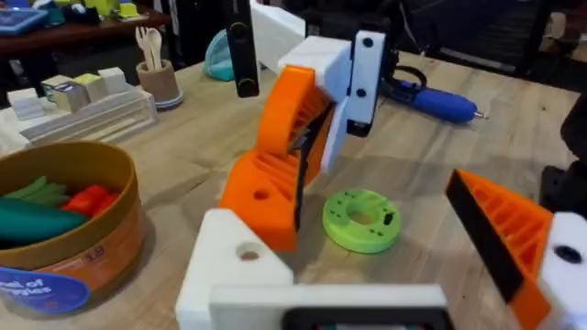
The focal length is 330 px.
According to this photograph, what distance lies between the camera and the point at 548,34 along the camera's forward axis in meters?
1.489

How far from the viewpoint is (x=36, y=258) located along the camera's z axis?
23.4 centimetres

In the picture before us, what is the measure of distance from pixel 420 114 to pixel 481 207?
525 millimetres

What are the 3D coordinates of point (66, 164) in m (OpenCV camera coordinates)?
(-0.226, -0.004, 0.336)

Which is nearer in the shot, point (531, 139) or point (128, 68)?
point (531, 139)

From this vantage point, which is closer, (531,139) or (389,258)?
(389,258)

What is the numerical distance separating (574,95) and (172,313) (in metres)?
0.898

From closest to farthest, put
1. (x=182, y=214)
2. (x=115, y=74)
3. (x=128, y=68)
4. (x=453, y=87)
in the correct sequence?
(x=182, y=214) → (x=115, y=74) → (x=453, y=87) → (x=128, y=68)

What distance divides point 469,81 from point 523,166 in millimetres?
336

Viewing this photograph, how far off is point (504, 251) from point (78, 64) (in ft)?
6.451

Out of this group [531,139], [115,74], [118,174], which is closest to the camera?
[118,174]

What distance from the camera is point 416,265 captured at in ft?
1.155

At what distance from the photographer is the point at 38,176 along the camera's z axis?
1.065 feet

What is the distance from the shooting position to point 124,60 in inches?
77.12

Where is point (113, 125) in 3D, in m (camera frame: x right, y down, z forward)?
(-0.269, -0.065, 0.505)

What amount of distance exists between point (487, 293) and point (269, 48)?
0.322m

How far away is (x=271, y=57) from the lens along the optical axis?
326mm

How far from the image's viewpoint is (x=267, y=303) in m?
0.084

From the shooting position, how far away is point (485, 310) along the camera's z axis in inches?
12.39

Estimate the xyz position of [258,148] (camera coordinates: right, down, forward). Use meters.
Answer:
(-0.019, -0.011, 0.190)

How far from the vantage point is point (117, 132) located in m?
0.507

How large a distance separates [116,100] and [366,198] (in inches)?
15.55

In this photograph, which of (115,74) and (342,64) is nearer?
(342,64)
